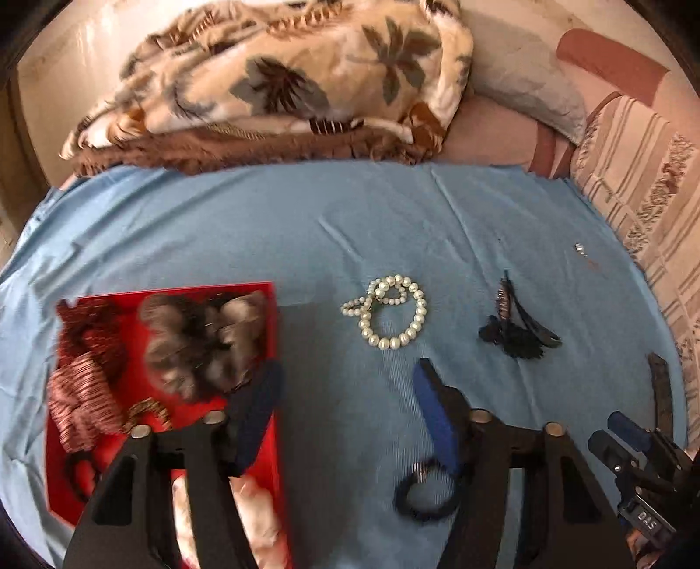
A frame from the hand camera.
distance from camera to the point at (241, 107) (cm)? It's roughly 30.3 cm from the lens.
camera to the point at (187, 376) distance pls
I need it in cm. 15.5 cm from the camera.
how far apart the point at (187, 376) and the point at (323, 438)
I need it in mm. Somewhere around 108 mm.
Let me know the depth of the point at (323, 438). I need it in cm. Its depth is about 17.8 cm.
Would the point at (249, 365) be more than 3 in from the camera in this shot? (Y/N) Y
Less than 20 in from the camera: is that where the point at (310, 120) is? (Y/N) Y
